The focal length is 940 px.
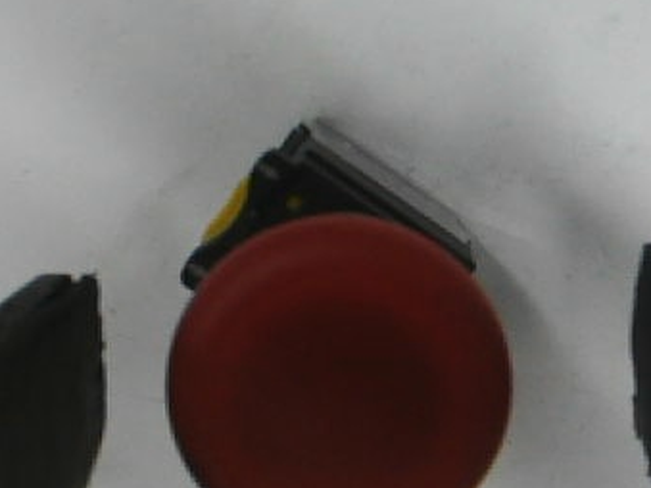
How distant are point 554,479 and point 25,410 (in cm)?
12.4

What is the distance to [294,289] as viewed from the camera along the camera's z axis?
10.6 centimetres

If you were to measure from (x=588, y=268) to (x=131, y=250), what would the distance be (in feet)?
0.289

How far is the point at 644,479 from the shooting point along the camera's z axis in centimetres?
19.4

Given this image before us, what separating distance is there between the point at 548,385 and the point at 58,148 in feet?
0.344

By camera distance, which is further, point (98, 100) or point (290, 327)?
point (98, 100)

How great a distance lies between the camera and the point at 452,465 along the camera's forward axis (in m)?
0.110

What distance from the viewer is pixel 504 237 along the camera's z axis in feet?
0.597

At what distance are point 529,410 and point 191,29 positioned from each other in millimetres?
99

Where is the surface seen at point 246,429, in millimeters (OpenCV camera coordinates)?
(-9, 20, 109)

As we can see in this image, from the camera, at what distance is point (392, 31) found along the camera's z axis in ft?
0.567

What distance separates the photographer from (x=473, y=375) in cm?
10.7

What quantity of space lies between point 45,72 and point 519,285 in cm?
9.9

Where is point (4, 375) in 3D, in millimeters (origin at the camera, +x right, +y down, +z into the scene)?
(-31, 12, 95)

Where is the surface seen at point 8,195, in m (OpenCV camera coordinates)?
(-0.060, -0.010, 0.182)

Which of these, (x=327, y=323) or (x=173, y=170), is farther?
(x=173, y=170)

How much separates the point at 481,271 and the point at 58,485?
97mm

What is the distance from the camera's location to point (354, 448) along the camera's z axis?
4.32 inches

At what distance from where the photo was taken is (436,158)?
0.586 feet

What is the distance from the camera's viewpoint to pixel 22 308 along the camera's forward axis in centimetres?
10.7
